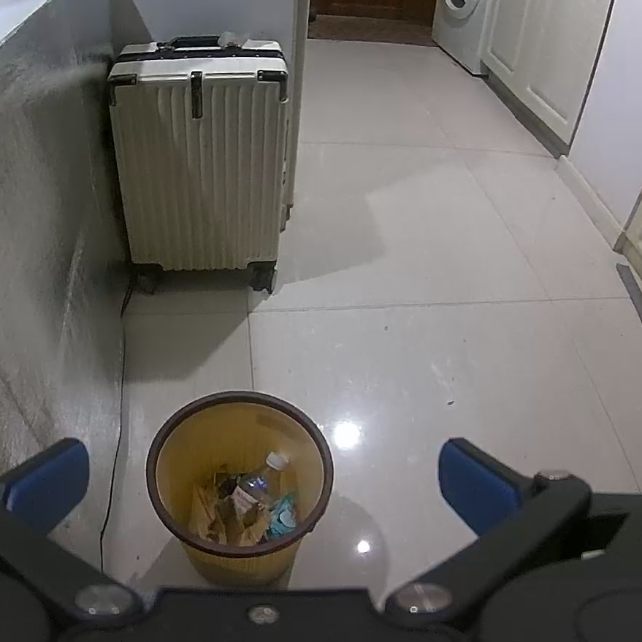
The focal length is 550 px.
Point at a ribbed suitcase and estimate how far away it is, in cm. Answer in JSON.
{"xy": [197, 110], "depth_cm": 98.1}
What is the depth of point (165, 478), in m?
0.750
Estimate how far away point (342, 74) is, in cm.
235.5
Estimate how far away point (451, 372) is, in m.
1.153
